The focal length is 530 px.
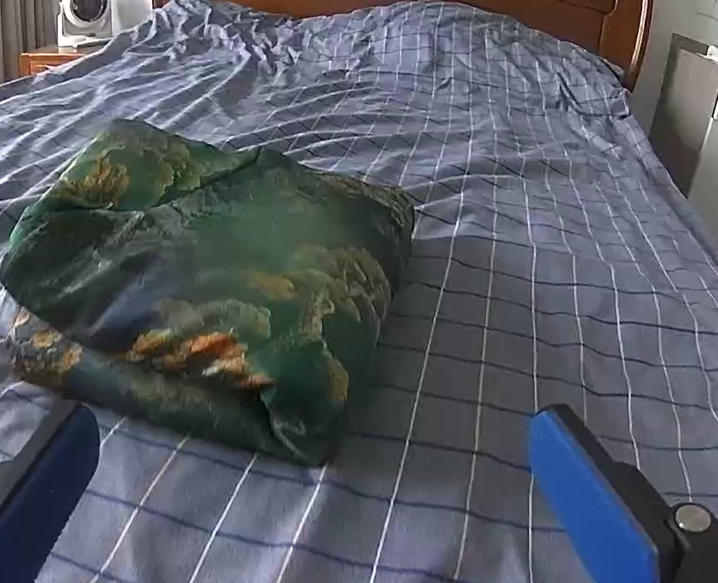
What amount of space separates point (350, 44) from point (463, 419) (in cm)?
129.8

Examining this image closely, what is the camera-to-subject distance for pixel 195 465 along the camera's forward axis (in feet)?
0.983

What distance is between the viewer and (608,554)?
0.080 metres

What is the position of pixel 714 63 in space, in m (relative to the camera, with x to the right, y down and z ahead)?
(1.164, -0.690, 1.306)

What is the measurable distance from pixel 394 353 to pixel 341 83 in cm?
98.1

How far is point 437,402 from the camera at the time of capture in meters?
0.377

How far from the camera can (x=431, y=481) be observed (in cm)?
31.5

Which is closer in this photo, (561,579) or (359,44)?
(561,579)

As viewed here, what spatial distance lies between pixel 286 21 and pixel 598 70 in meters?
0.994

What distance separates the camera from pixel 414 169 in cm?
79.6

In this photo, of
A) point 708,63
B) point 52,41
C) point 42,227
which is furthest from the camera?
point 52,41

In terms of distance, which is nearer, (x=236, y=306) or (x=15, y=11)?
(x=236, y=306)

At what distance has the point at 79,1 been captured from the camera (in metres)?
1.738

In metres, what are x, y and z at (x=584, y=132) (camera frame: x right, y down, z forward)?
(0.535, -0.359, 1.129)

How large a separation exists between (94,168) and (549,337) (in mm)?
406

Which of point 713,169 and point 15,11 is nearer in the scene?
point 713,169

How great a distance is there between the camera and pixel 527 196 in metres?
0.761

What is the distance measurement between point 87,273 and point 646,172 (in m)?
1.050

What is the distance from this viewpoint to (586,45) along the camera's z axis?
154.5 cm

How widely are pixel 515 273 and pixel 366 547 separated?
0.359m

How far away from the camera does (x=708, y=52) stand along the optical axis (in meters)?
1.384

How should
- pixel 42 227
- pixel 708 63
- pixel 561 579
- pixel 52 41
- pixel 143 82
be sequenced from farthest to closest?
1. pixel 52 41
2. pixel 708 63
3. pixel 143 82
4. pixel 42 227
5. pixel 561 579

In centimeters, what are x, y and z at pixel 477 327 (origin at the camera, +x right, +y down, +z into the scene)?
(10.4, 3.2, 45.7)
